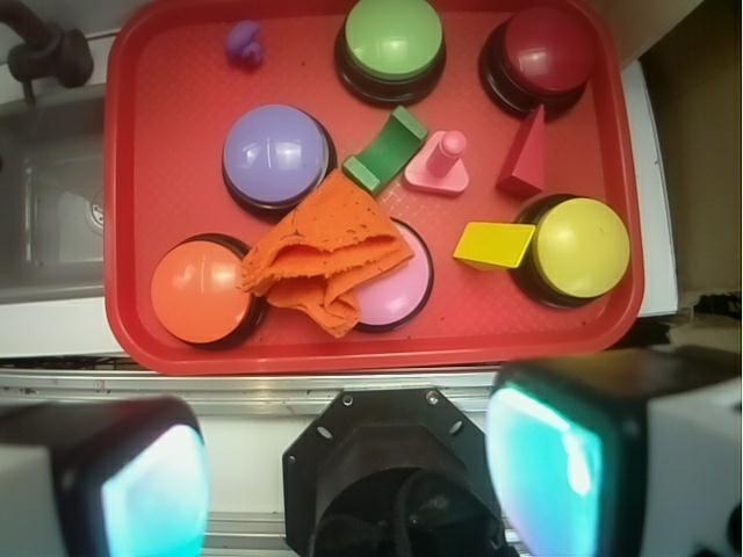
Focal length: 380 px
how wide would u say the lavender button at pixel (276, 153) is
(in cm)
I'd put it at 7.3 centimetres.
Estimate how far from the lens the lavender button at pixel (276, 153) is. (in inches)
About 10.5 inches from the camera.
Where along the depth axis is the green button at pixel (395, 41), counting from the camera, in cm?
26.9 centimetres, roughly.
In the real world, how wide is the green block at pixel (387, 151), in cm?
Best guess: 3.0 centimetres.
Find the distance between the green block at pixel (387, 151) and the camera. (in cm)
The depth is 28.3 centimetres.
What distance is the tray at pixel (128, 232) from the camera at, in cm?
It's roughly 29.2 centimetres from the lens.
